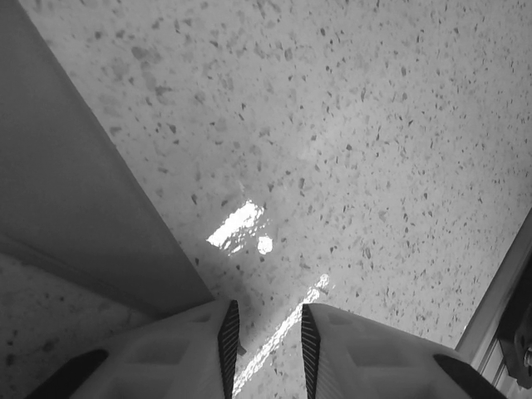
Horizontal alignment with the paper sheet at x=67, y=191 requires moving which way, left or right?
left
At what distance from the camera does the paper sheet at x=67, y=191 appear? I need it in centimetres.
6.5 cm
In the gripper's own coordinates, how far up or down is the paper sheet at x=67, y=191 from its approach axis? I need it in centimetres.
up 4.4 cm
